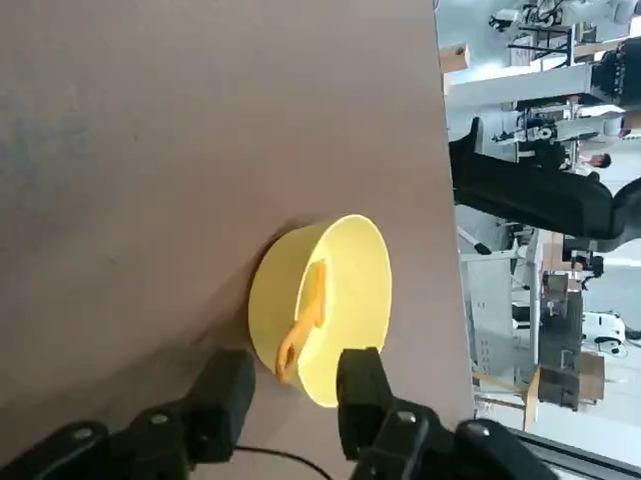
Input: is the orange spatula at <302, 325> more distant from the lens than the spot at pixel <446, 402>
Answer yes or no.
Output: no
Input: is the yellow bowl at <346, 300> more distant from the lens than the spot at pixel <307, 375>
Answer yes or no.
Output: yes
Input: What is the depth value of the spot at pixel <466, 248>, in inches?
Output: 98.9
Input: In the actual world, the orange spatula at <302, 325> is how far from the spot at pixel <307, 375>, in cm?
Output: 7.3
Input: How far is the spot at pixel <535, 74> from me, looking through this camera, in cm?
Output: 175.2
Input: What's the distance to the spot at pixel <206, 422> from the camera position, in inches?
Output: 4.2
